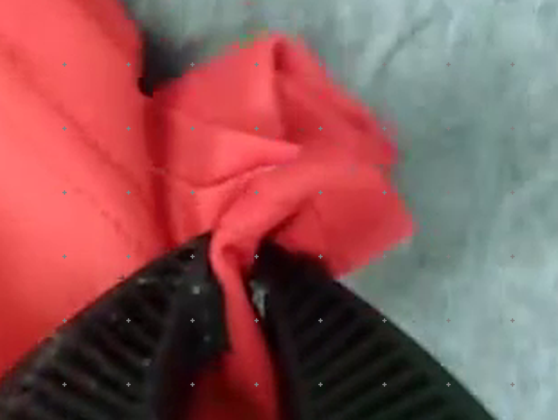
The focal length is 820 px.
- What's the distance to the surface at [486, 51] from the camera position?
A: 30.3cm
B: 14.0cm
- B
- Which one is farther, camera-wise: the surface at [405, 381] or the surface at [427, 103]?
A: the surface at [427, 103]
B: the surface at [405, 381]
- A
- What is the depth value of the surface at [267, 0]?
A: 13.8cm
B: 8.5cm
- A
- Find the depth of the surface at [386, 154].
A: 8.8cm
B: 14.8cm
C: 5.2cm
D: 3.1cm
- B
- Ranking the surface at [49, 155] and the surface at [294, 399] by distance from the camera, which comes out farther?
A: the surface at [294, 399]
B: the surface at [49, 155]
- B
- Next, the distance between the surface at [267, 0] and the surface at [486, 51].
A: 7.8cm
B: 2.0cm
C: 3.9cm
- C
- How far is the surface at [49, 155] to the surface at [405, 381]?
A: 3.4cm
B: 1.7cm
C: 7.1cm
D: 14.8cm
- C
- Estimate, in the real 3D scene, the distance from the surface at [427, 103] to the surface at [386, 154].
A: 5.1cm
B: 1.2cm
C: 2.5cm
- B
